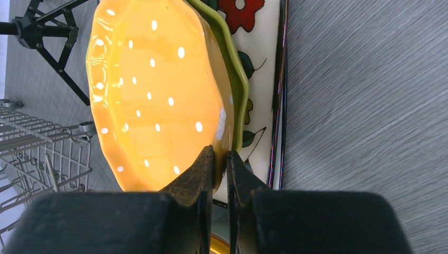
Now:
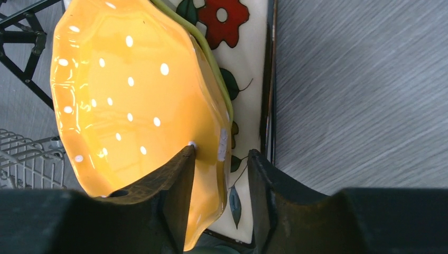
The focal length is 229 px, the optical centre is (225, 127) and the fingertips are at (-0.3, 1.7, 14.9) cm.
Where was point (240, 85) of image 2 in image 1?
[255, 66]
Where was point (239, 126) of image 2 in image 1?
[253, 103]
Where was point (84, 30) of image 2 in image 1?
[118, 14]
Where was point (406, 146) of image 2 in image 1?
[405, 118]
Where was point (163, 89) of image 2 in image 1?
[178, 71]
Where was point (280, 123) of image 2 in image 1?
[291, 102]
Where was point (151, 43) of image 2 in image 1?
[171, 27]
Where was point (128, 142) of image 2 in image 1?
[145, 118]
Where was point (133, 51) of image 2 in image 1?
[157, 34]
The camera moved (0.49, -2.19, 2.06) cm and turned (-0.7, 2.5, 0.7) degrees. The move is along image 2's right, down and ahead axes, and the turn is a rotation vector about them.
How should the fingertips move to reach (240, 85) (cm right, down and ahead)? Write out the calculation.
In image 1: (255, 66)
Lens distortion: small
Without the rotation = (255, 66) rotated by (0.7, -2.5, -0.7) degrees = (244, 63)
Shift in y = 63 - 85 = -22 px
Pixels from centre = 63 - 127 = -64 px
Depth = (focal length * move down - pixels from centre * move ahead) / shift = (229 * (-2.19) - (-64) * 2.06) / (-22) = (-501.51 - (-131.84)) / (-22) = -369.67 / (-22) = 16.8 cm
Right of the camera = (x - centre x) * depth / focal length = (240 - 225) * 16.8 / 229 = 1.1 cm
Down from the camera = (y - centre y) * depth / focal length = (85 - 127) * 16.8 / 229 = -3.1 cm
Offset = (right, down, depth) - fingertips = (1.1, -3.1, 16.8) - (-0.3, 1.7, 14.9) = (1.4, -4.8, 1.9) cm
Between the fingers? no
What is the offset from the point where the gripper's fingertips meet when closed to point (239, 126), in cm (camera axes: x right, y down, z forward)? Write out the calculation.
In image 1: (253, 103)
Lens distortion: small
Without the rotation = (253, 103) rotated by (0.7, -2.5, -0.7) degrees = (243, 100)
Shift in y = 100 - 126 = -26 px
Pixels from centre = 100 - 127 = -27 px
Depth = (focal length * move down - pixels from centre * move ahead) / shift = (229 * (-2.19) - (-27) * 2.06) / (-26) = (-501.51 - (-55.62)) / (-26) = -445.89 / (-26) = 17.1 cm
Right of the camera = (x - centre x) * depth / focal length = (239 - 225) * 17.1 / 229 = 1.0 cm
Down from the camera = (y - centre y) * depth / focal length = (126 - 127) * 17.1 / 229 = -0.1 cm
Offset = (right, down, depth) - fingertips = (1.0, -0.1, 17.1) - (-0.3, 1.7, 14.9) = (1.3, -1.8, 2.2) cm
Between the fingers? no
